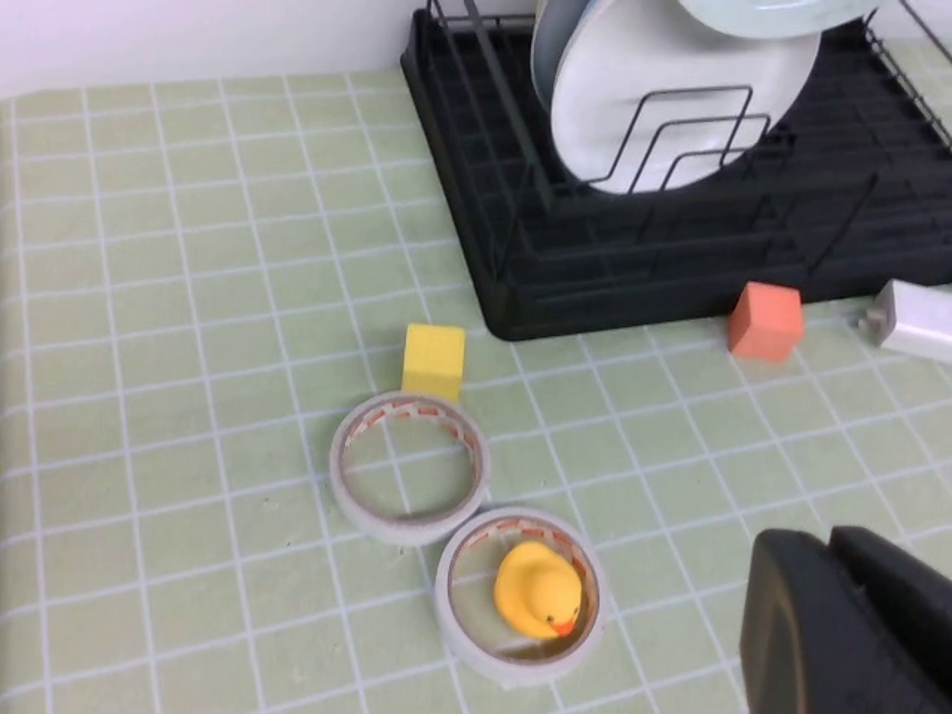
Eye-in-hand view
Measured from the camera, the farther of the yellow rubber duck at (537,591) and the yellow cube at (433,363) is the yellow cube.
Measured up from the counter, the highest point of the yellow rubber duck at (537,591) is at 0.037 metres.
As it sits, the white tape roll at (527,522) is 0.018 metres tall.
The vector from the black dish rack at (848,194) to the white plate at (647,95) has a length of 0.197 metres.
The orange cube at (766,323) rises 0.038 metres from the counter.
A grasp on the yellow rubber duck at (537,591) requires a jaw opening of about 0.049 metres.
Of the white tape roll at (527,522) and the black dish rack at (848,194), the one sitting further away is the black dish rack.
